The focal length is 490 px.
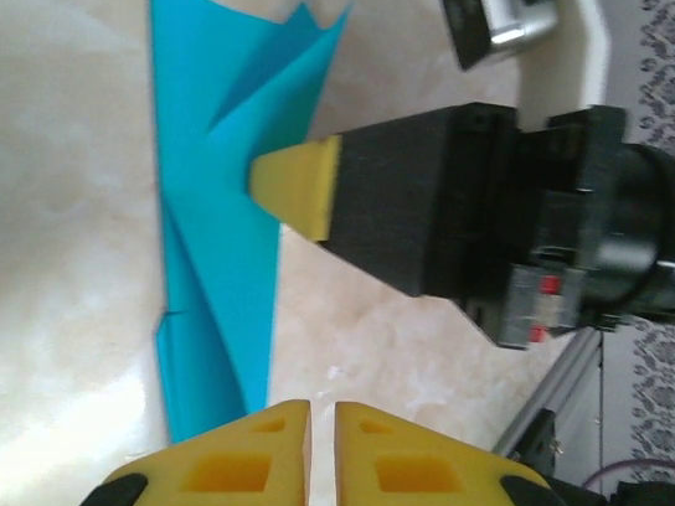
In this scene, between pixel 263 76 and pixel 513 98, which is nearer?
pixel 263 76

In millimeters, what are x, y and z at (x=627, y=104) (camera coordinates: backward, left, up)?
(-536, -315, 162)

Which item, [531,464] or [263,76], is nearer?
[263,76]

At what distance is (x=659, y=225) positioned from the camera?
15.2 centimetres

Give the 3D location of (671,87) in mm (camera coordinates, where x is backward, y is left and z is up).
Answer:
(-509, -345, 171)

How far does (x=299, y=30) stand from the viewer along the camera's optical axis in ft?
0.603

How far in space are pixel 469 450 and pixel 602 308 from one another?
4.75 inches

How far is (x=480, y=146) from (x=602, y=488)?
2.185 ft

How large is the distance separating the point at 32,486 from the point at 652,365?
65.8 centimetres

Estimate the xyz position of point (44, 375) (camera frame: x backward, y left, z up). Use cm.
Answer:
(-12.5, 7.7, -3.2)

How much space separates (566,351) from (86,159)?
1.649 ft

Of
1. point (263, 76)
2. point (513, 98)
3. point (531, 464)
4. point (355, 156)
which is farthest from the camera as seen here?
point (531, 464)

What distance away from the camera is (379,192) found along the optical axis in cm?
14.8

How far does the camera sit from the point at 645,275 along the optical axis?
0.512 feet

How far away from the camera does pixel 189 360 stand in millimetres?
157

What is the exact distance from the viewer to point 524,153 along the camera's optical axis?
153 mm

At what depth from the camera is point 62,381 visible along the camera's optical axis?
0.129 m

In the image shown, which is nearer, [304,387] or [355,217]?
[355,217]

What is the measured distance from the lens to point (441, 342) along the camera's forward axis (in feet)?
0.970

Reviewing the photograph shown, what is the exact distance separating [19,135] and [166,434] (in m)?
0.099

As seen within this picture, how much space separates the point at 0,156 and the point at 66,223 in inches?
0.87

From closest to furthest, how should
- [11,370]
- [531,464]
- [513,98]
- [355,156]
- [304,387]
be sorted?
[11,370] < [355,156] < [304,387] < [513,98] < [531,464]

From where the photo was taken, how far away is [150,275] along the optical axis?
147 mm
